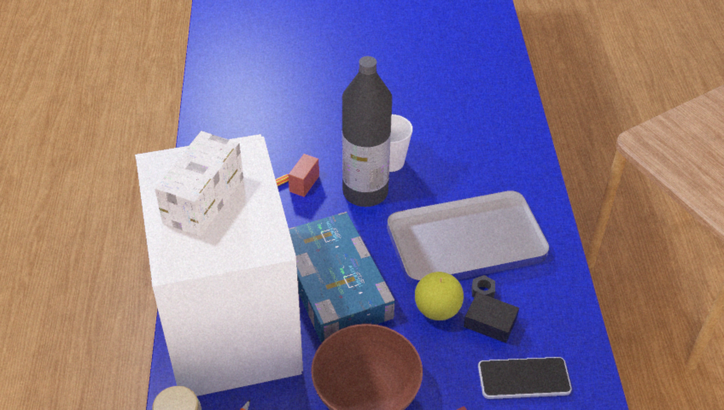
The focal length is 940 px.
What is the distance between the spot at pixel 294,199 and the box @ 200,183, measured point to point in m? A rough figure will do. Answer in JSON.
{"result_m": 0.5}
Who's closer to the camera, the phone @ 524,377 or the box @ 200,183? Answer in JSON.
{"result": "box"}
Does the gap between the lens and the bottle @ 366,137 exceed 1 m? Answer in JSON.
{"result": true}
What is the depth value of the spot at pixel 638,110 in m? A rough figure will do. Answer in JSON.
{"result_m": 3.0}
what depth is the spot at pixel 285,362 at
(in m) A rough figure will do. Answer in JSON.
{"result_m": 1.5}
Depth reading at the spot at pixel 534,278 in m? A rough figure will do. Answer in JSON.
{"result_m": 1.7}
